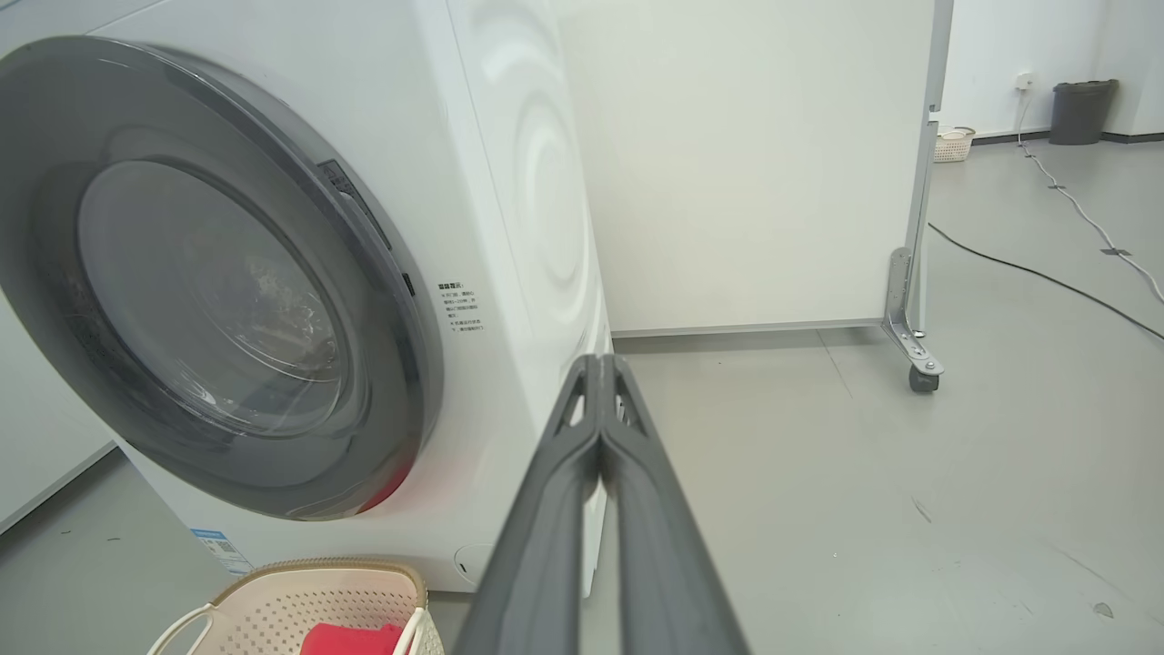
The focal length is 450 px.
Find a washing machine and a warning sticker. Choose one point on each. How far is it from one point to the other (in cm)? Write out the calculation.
Washing machine: at (301, 283), depth ≈ 37.1 cm
Warning sticker: at (458, 298), depth ≈ 34.8 cm
Difference in the image plane ≈ 13.9 cm
Depth difference = 37.1 − 34.8 = 2.3 cm
Straight-line distance = √(difference in the image plane² + depth difference²) = √(13.9² + 2.3²) = 14.1 cm
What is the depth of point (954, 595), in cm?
44.2
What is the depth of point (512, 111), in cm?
37.7
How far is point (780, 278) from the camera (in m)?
0.811
